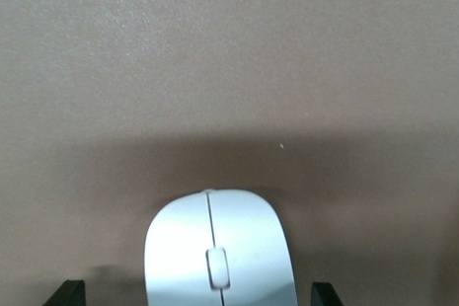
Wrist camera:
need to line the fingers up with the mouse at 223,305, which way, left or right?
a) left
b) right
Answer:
b)
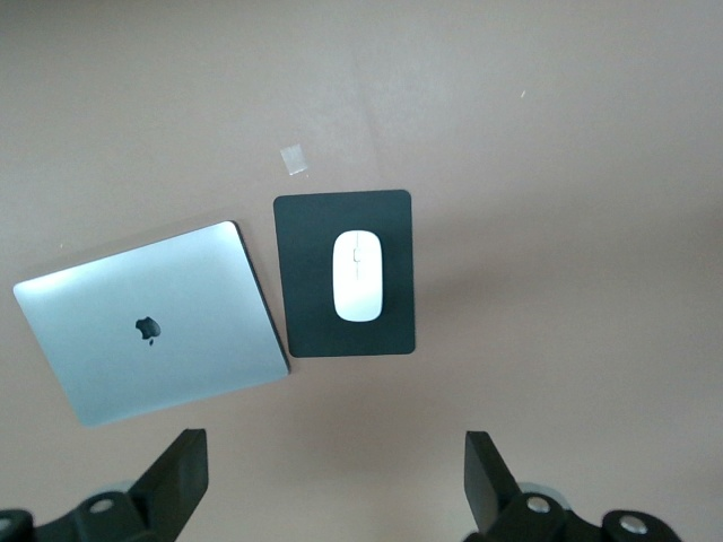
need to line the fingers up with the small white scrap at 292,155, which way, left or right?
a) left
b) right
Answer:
a)
